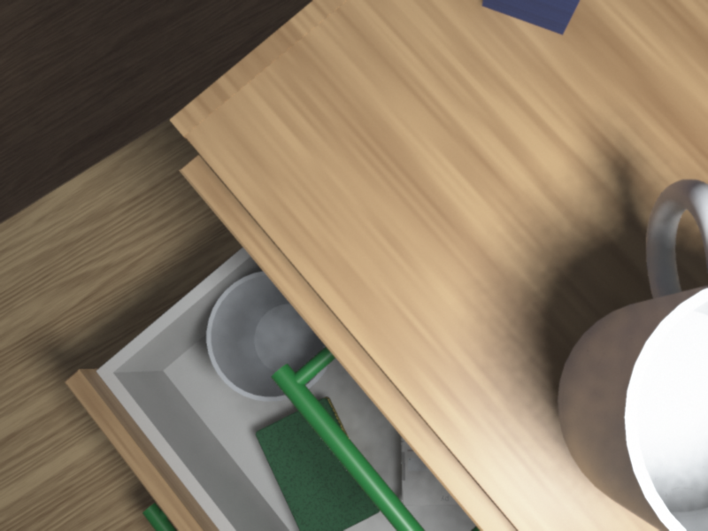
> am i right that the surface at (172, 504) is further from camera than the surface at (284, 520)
No
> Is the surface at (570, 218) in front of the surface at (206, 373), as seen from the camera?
Yes
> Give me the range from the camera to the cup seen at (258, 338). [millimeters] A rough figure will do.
~575 mm
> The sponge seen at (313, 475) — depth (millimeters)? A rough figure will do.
~539 mm
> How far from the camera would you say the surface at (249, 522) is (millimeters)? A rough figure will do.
~493 mm
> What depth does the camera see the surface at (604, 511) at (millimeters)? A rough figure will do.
~279 mm
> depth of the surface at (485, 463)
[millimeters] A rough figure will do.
~284 mm
